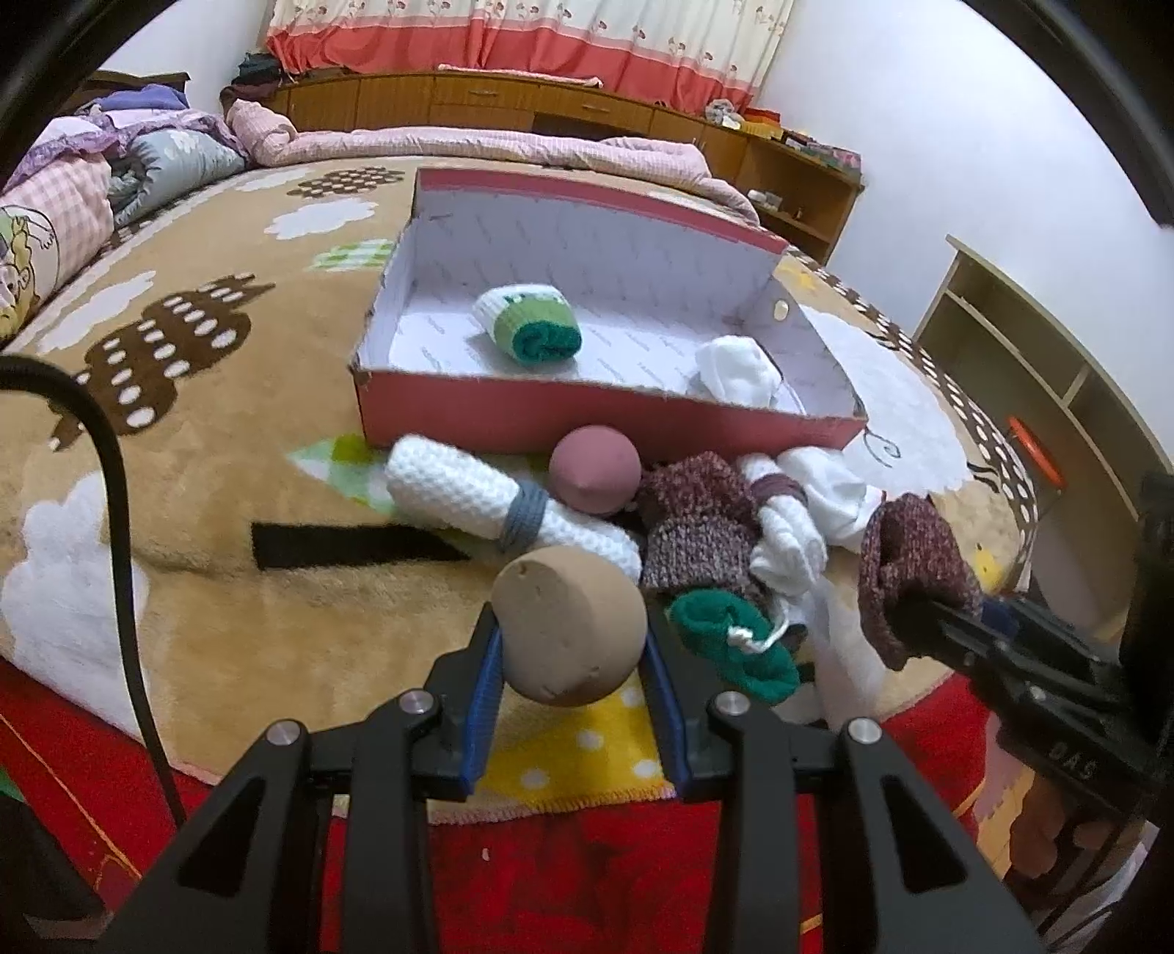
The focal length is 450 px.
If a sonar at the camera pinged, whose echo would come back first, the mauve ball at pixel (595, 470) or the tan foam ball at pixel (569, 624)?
The tan foam ball
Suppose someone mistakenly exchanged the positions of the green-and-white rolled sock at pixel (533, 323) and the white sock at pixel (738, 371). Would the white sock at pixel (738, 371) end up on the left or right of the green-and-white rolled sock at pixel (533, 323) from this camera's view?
Left
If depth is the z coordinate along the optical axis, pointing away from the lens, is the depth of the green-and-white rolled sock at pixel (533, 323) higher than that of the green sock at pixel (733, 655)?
Yes
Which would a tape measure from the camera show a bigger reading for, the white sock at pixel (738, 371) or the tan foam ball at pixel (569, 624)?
The white sock
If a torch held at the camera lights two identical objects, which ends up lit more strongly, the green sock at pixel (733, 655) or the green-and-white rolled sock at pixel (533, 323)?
The green sock
